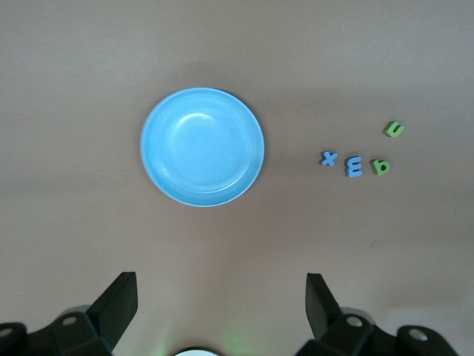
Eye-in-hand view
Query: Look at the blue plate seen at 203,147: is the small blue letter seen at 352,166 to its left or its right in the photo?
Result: Right
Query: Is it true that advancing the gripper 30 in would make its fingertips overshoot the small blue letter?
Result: Yes
